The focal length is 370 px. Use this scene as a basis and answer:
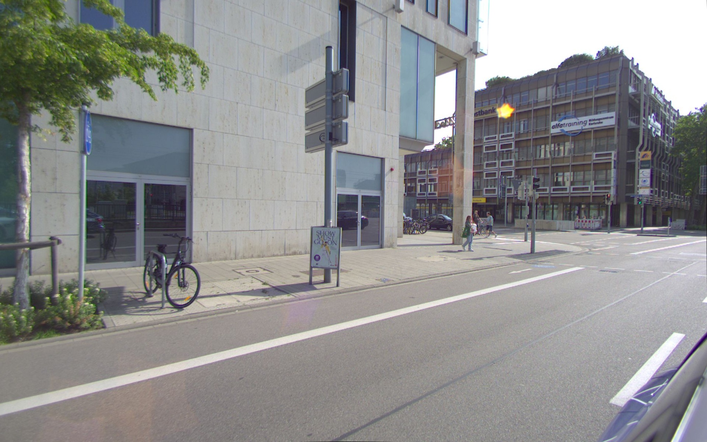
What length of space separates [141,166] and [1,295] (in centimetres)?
453

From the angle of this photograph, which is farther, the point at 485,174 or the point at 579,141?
the point at 485,174

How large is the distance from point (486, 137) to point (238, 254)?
56.9 m

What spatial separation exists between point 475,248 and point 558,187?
4208 cm

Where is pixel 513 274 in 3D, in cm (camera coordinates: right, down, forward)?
(445, 151, 988)

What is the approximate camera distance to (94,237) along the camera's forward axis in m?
8.64

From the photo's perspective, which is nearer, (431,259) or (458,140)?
(431,259)

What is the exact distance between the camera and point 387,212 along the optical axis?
1493 cm

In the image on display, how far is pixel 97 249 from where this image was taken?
8.68 m

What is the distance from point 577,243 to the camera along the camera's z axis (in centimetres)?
2008

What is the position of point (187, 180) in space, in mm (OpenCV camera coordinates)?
(-4391, -962, 9971)

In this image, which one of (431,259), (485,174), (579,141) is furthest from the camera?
(485,174)

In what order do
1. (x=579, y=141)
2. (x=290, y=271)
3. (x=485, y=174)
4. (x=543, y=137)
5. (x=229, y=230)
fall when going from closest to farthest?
(x=290, y=271)
(x=229, y=230)
(x=579, y=141)
(x=543, y=137)
(x=485, y=174)

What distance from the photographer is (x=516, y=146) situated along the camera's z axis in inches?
2113

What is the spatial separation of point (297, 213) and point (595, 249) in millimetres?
13571

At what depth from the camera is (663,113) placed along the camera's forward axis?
5019 centimetres

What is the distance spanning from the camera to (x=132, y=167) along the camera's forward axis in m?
9.13

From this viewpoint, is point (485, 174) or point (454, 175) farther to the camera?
point (485, 174)

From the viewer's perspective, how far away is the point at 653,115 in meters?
45.5

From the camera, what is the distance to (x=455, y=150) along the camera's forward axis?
19330mm

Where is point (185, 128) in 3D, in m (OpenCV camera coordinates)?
(-4.41, -2.31, 9.90)

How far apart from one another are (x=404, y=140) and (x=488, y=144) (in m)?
47.3

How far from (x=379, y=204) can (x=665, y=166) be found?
60.3 metres
